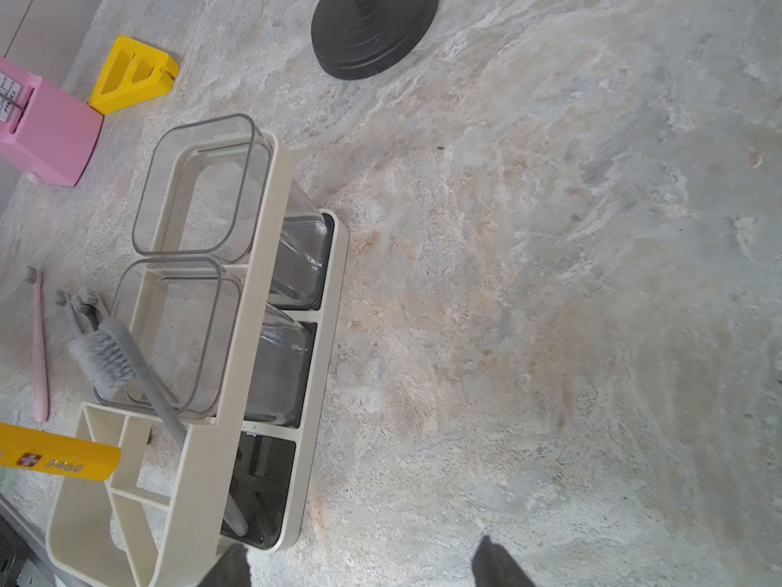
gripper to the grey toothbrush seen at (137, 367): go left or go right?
Left.
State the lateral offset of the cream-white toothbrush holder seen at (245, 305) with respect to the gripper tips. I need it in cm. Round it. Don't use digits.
Left six centimetres.
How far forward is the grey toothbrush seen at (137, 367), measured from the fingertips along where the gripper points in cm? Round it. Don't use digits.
Eight centimetres.
